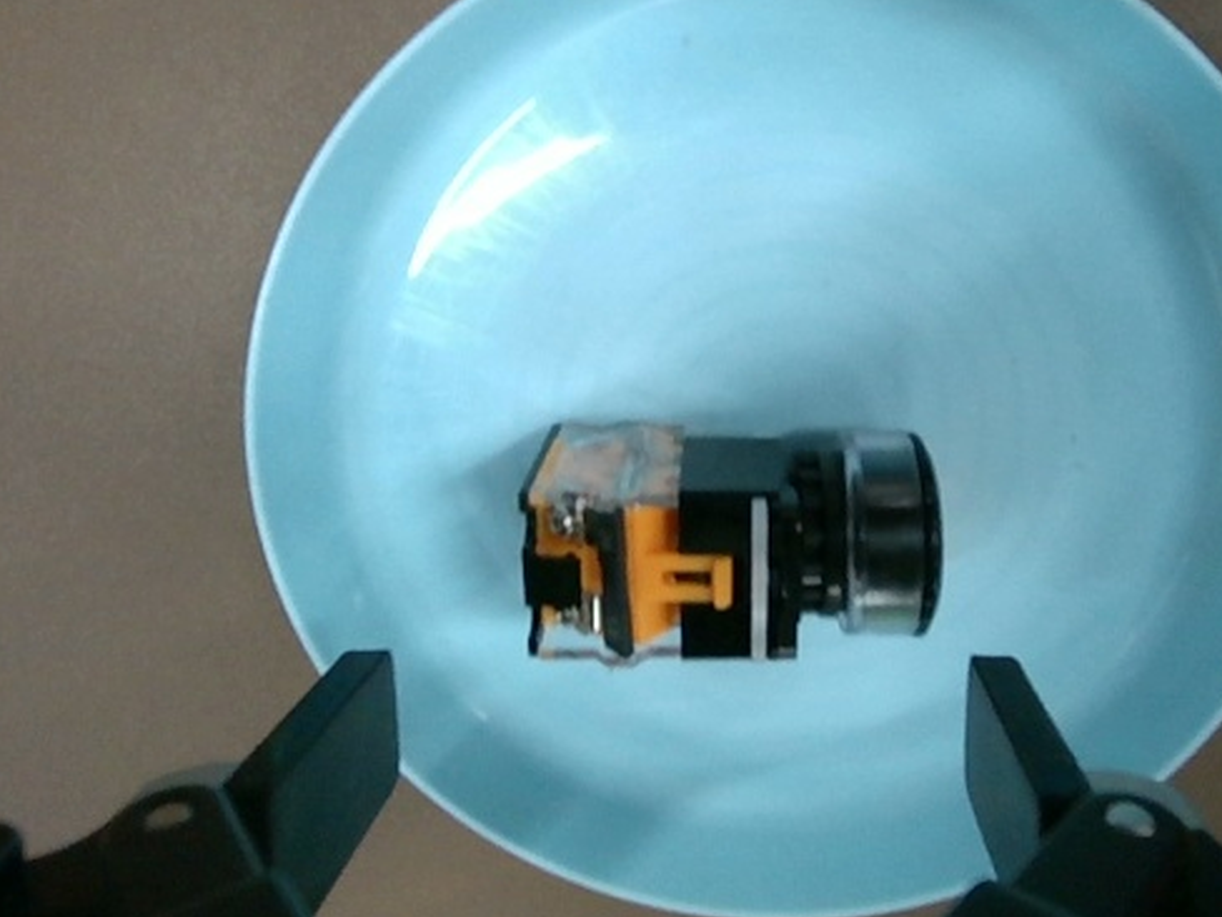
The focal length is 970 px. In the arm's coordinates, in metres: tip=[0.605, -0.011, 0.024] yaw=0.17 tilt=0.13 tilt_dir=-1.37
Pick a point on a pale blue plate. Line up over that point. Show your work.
Pale blue plate: at (759, 161)
Going straight down, the gripper lands at: (689, 618)
Gap right in the picture ≈ 0.016 m
Gap up in the picture ≈ 0.091 m
Picture right, in the arm's axes = (cos(yaw), sin(yaw)) = (cos(0.17), sin(0.17)) = (0.986, 0.169)
Picture up, in the arm's axes = (-sin(yaw), cos(yaw)) = (-0.169, 0.986)
Move = gap right * picture right + gap up * picture up = 0.016 * (0.986, 0.169) + 0.091 * (-0.169, 0.986) = (0.000, 0.092) m
Target = tip + move = (0.605, -0.011) + (0.000, 0.092) = (0.605, 0.081) m
Length of the move = sqrt(0.000^2 + 0.092^2) = 0.092 m
Lined up already (within 0.02 m)? 0.092 >= 0.02, so no
